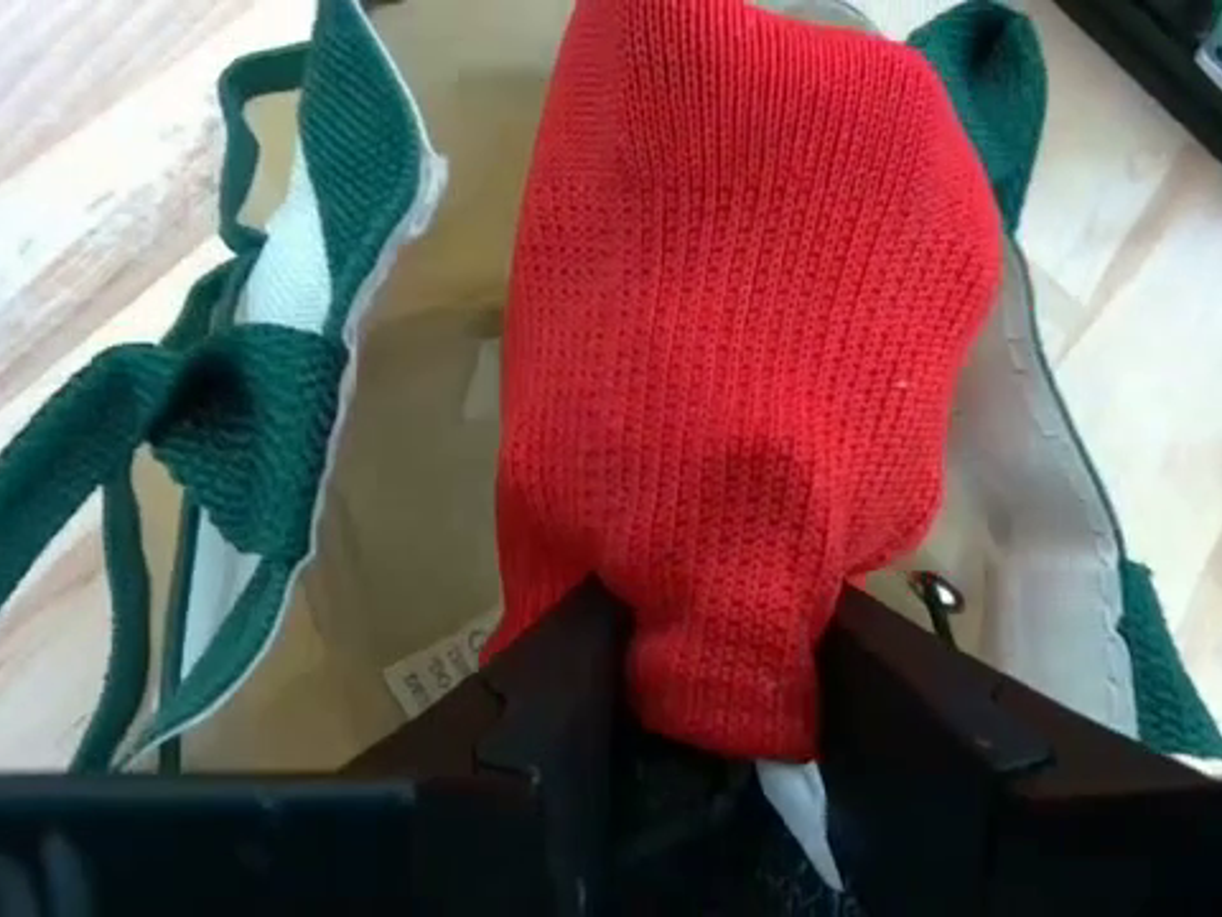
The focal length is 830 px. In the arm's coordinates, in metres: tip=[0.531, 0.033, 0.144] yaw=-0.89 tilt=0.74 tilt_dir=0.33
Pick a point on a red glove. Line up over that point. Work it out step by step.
Red glove: pixel (737, 357)
Where the gripper would land: (705, 603)
Offset right in the image ≈ -0.005 m, ignoring height (the point only appears right of the landing spot because of the viewpoint)
Offset up in the image ≈ 0.024 m
Image right, in the arm's axes = (cos(yaw), sin(yaw)) = (cos(-0.89), sin(-0.89)) = (0.629, -0.777)
Image up, in the arm's axes = (-sin(yaw), cos(yaw)) = (0.777, 0.629)
Move = offset right × image right + offset up × image up = -0.005 × (0.629, -0.777) + 0.024 × (0.777, 0.629) = (0.016, 0.019) m
New position = tip + move = (0.531, 0.033) + (0.016, 0.019) = (0.547, 0.052) m
Distance to move = √(0.016² + 0.019²) = 0.025 m
Lined up before moving (within 0.02 m)? 0.025 ≥ 0.02, so no
